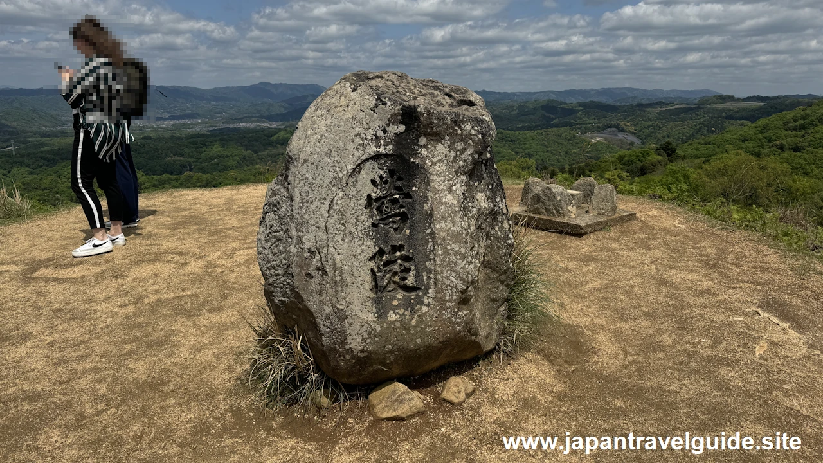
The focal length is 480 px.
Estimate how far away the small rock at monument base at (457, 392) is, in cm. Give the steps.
Endpoints: (442, 391), (474, 391)
True span ≈ 24.3 cm
Apparent span = 474 − 442 = 32 px
Depth = focal length × true span ÷ apparent span = 480 × 24.3 ÷ 32 = 364.5 cm
